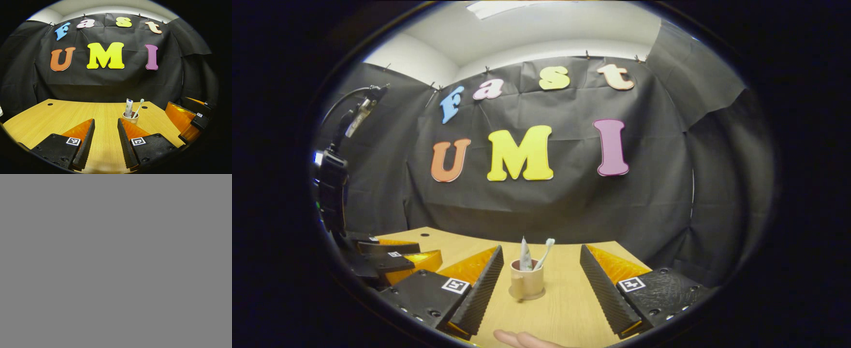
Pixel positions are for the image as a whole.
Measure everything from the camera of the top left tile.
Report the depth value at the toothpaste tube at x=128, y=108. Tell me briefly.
The depth of the toothpaste tube at x=128, y=108 is 281 millimeters.
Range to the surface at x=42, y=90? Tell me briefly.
The surface at x=42, y=90 sits 481 millimeters from the camera.
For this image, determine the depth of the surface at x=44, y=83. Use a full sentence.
The range from the camera to the surface at x=44, y=83 is 479 millimeters.
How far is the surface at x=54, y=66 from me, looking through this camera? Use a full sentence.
The camera's distance to the surface at x=54, y=66 comes out to 466 millimeters.
